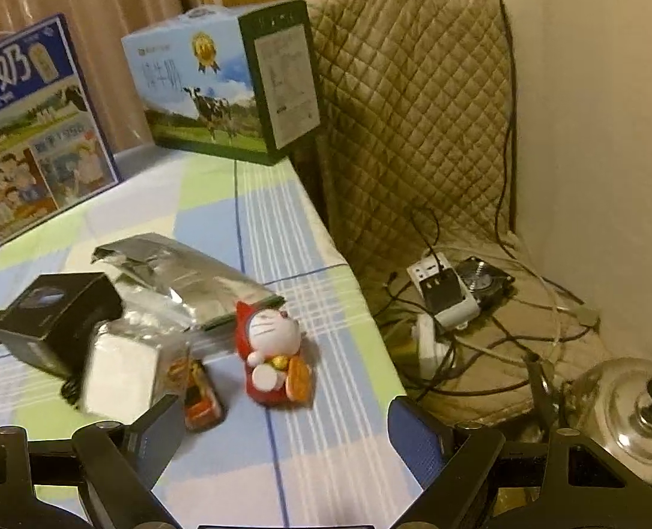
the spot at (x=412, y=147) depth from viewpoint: 793 mm.
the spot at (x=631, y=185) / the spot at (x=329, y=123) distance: 498 mm.
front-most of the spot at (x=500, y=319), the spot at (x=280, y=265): The spot at (x=280, y=265).
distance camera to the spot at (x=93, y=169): 586 mm.
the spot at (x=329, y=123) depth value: 726 mm.
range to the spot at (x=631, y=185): 561 mm.
